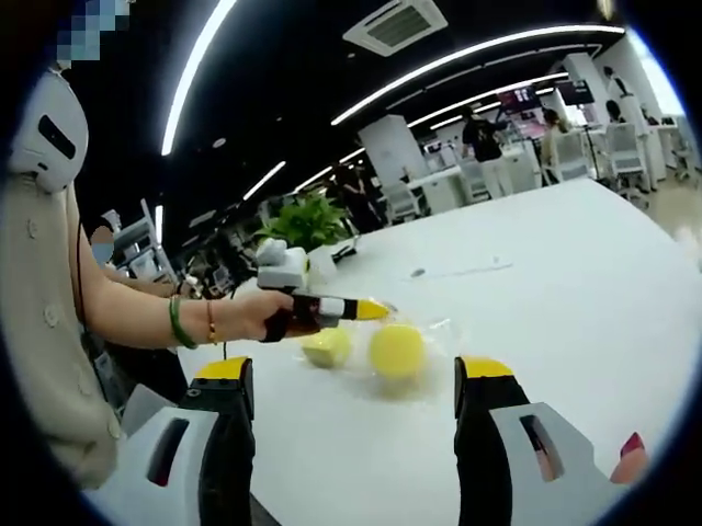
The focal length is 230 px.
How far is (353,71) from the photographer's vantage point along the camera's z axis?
251.5 centimetres

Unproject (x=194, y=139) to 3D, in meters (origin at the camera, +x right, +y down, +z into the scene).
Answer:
(-2.160, -1.632, 2.324)

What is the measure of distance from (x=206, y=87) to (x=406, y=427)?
2896 mm

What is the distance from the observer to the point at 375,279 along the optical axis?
0.686 meters

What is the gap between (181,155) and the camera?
243.4cm

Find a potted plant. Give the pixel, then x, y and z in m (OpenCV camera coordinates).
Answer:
(305, 225), at (-0.171, -0.123, 0.830)

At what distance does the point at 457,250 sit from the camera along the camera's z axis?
60.6cm

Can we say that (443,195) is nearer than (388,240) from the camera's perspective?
No

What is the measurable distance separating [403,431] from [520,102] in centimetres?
351.4

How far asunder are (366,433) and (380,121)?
6.179 m

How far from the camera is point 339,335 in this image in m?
0.409

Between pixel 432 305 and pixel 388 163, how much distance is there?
5.656 meters

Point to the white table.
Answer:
[570,274]

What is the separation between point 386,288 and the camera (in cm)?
60.0

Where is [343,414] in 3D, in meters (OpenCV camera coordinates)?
(-0.012, 0.220, 0.274)

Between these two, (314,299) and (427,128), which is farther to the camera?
(427,128)

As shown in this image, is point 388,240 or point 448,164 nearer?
point 388,240

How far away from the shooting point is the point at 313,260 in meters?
0.862

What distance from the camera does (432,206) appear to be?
10.176 ft
